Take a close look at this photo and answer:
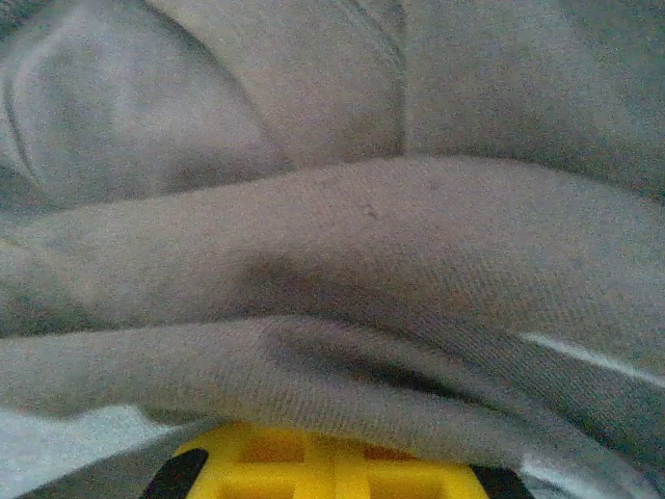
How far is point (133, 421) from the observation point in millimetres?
64

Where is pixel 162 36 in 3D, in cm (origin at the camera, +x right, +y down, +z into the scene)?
(-3.5, -4.6, 8.6)

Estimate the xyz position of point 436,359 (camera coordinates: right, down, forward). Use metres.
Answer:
(0.016, 0.015, 0.058)

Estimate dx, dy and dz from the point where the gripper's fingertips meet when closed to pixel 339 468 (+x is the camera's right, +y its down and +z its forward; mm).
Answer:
(0, -4, -34)

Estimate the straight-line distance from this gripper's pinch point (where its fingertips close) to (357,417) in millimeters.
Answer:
40

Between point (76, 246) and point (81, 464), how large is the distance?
3.8 centimetres

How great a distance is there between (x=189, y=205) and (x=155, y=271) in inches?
0.48

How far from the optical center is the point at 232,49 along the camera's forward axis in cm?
7.6

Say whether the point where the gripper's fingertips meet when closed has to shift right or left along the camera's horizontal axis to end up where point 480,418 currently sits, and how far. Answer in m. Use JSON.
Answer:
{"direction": "right", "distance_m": 0.020}

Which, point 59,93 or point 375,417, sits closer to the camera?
point 375,417

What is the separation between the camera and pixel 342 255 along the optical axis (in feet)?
0.18

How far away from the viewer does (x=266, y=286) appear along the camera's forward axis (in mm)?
60

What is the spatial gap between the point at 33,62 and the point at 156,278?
0.227 feet

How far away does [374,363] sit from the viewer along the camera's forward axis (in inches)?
2.29

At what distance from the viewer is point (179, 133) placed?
0.08 meters

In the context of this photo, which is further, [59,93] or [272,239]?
[59,93]

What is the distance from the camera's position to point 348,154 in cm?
6.7

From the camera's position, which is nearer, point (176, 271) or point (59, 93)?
point (176, 271)

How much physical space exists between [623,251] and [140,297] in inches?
2.67

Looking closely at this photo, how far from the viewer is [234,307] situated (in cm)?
6.1

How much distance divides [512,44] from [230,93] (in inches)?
1.95

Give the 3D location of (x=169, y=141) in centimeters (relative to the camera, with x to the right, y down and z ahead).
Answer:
(-3.1, -2.1, 8.0)

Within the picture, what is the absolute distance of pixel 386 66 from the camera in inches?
2.57
